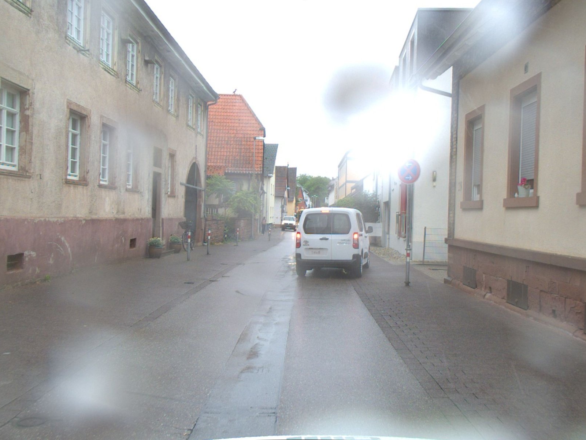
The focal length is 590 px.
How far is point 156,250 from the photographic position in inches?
748

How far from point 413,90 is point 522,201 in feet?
46.1

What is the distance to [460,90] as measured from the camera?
1411 centimetres

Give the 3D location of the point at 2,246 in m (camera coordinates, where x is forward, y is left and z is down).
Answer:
(10.27, 5.00, 0.44)

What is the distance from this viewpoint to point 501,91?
11365mm

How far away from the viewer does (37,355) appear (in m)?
6.15

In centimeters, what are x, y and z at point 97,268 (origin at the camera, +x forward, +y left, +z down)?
(1482, 487, 116)

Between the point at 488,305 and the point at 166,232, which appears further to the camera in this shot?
the point at 166,232

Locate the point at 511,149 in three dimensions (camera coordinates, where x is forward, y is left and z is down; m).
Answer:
(10.75, -3.99, -1.22)

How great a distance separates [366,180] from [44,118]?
48.9 m

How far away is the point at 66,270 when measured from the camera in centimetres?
1294

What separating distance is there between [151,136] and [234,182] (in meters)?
20.4

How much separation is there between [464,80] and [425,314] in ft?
20.8

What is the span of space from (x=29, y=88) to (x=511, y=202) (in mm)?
9115

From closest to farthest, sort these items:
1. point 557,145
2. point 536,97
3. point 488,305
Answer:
point 557,145 < point 536,97 < point 488,305

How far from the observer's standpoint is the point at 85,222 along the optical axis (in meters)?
13.9

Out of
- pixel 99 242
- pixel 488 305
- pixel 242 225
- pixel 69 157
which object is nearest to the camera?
pixel 488 305

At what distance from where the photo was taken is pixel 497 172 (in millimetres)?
11469

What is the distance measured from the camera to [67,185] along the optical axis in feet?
42.6

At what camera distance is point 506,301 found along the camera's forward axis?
10636 mm

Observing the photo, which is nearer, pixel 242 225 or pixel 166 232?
pixel 166 232

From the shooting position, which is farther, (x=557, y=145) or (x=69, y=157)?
(x=69, y=157)

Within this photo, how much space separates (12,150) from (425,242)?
15.9 m
